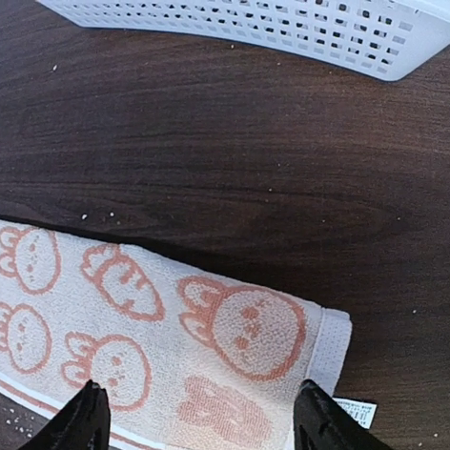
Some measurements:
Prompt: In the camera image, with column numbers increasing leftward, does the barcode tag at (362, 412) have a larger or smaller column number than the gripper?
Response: Smaller

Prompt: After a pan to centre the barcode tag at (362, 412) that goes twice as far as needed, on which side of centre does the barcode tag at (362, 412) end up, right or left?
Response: Left

